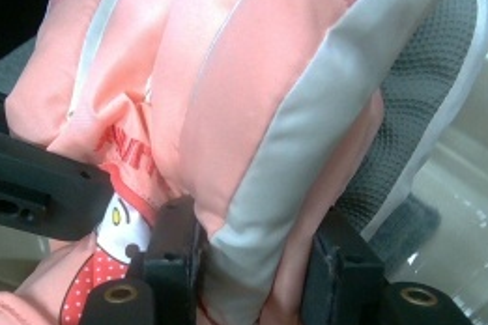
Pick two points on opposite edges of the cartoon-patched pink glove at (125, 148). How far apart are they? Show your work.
Actual size ~ 7.5 cm
Endpoints: (7, 107), (321, 218)
Size in pixels = sqrt((321 - 7)**2 + (218 - 107)**2) = 333 px
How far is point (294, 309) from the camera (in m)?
0.09
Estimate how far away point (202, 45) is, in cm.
7.8
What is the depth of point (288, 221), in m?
0.08
